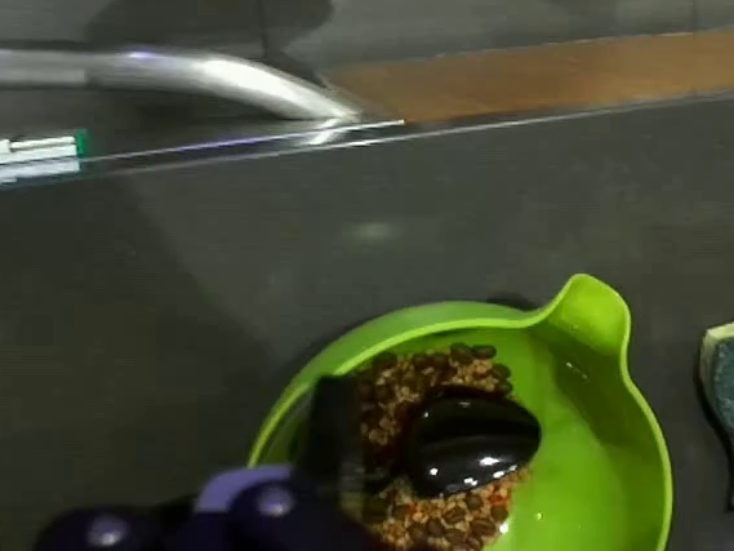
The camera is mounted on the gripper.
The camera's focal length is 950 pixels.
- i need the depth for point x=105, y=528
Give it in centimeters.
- 10.8 cm.
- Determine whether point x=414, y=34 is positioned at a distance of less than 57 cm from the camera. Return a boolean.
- False
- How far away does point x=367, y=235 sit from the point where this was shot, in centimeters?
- 43.6 cm.
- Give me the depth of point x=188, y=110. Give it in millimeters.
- 496 mm.
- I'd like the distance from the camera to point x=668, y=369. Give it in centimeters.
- 48.5 cm.
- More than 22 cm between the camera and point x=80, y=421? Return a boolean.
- True
